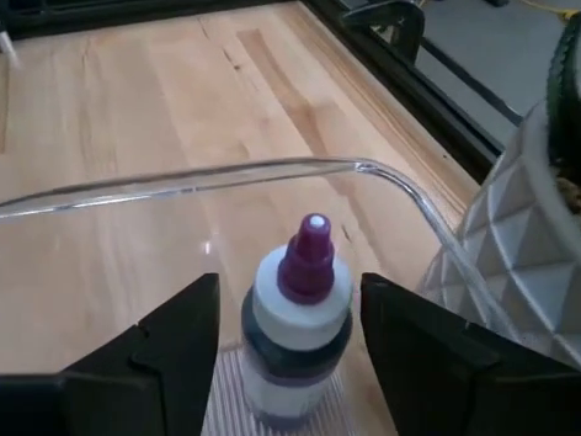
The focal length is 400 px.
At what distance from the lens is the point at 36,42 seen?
0.367 meters

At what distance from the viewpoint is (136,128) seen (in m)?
0.295

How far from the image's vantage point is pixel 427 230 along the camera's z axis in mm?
254

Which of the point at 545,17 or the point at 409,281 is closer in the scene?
the point at 409,281

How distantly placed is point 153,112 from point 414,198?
207mm

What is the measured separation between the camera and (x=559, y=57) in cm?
10.9

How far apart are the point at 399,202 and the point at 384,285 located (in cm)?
18.0

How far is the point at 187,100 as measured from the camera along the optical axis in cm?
32.3

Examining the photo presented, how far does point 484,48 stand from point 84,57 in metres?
2.301

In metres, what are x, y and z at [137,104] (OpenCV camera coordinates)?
(-0.125, -0.093, 0.315)

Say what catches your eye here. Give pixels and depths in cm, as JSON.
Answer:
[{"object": "upright purple-tipped bottle", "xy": [297, 324], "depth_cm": 10.3}]

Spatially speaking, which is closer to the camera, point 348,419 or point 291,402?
point 291,402

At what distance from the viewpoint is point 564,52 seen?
0.106 meters

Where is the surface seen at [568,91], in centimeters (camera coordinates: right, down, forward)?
(7.1, -3.2, 10.8)

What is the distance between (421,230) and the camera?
254 mm

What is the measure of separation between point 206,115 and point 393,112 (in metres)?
0.151

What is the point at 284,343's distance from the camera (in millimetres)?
109

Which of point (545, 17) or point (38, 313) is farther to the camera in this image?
point (545, 17)
